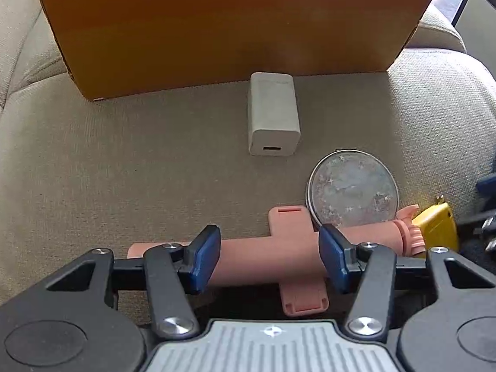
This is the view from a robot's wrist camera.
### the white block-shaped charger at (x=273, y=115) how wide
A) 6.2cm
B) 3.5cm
B

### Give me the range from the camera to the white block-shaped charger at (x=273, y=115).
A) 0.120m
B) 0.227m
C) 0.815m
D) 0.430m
B

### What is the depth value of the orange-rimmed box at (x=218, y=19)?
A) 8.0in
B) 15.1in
A

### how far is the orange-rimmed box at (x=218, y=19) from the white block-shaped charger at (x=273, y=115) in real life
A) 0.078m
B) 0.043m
A

